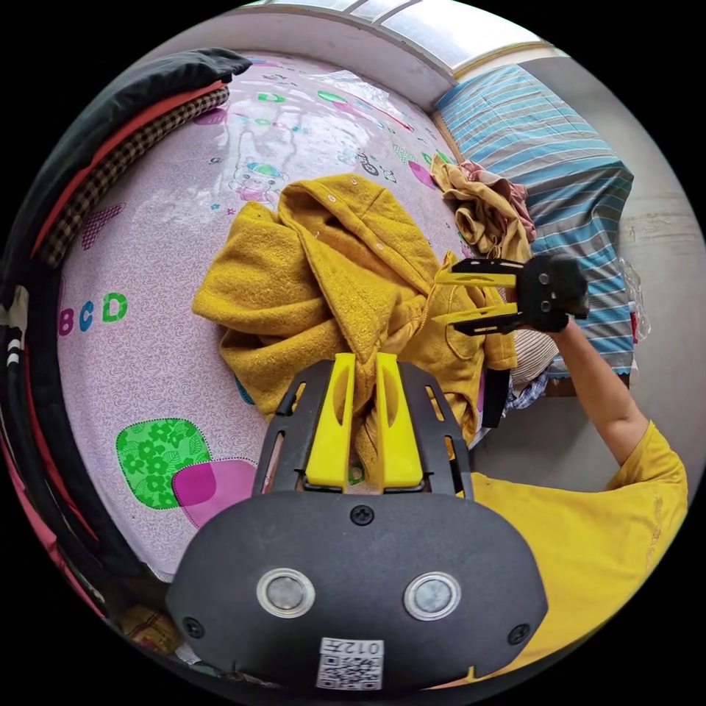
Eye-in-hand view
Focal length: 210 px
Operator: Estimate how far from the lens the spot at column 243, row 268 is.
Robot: It's 208 mm away.
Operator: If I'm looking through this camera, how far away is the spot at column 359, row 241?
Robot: Approximately 310 mm.
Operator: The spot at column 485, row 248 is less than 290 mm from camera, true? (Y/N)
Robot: N.
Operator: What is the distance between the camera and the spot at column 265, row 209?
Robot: Roughly 234 mm from the viewpoint.
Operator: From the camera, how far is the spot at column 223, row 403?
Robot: Looks like 241 mm.
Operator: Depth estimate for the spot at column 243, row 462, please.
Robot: Around 241 mm.
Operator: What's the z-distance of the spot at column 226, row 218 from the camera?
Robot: 247 mm.
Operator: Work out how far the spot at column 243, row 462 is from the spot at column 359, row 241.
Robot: About 379 mm, straight-line.
